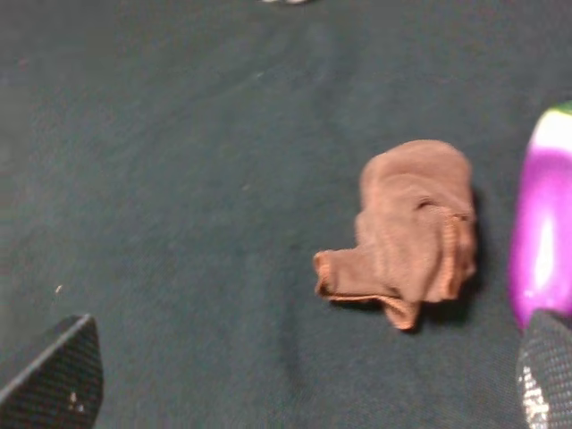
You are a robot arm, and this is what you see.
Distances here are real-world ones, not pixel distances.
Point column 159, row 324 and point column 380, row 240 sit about 17.1 cm from each other.
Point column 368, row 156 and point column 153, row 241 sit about 18.3 cm from each other.
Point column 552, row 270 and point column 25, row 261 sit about 37.7 cm from each other.
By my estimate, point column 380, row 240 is 34.3 cm from the camera.
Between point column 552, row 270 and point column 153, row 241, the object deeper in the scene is point column 153, row 241.
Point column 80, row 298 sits 40.7 cm from the camera.
